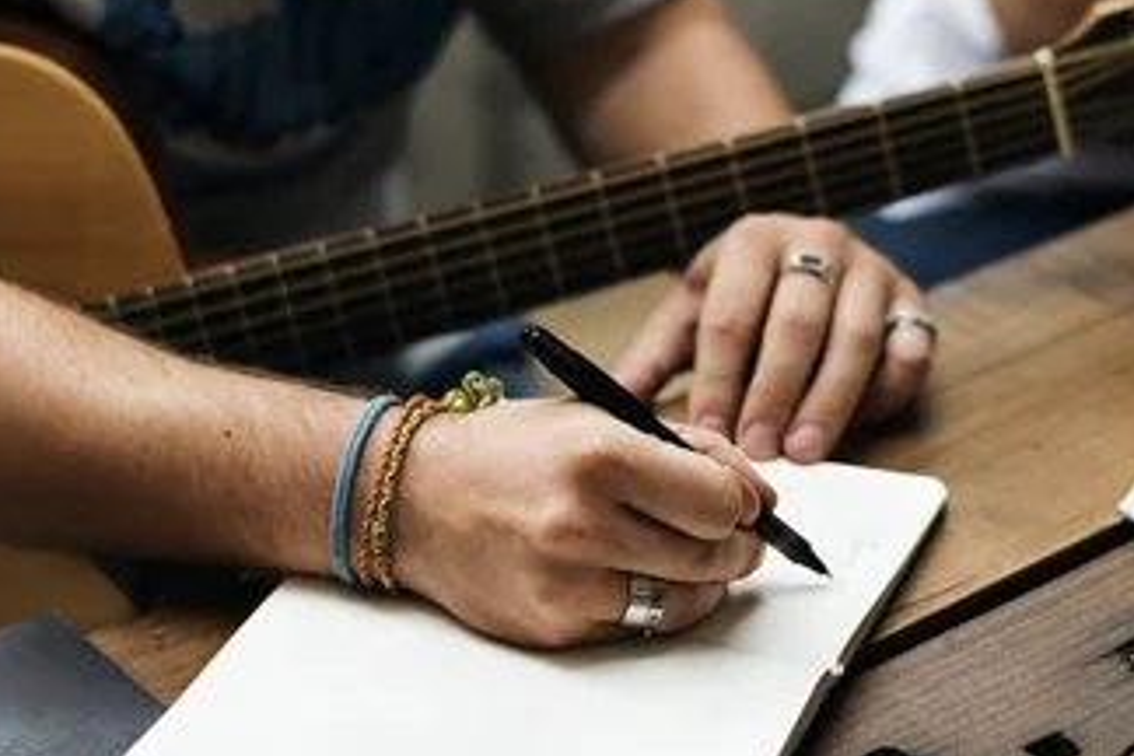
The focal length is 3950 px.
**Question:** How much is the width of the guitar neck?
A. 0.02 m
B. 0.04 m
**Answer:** B.

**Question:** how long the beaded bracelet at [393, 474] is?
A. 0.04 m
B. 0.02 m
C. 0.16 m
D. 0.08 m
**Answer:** D.

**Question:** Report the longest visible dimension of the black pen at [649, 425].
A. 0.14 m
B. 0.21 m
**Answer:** A.

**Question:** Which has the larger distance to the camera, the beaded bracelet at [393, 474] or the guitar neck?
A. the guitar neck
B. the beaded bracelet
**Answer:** A.

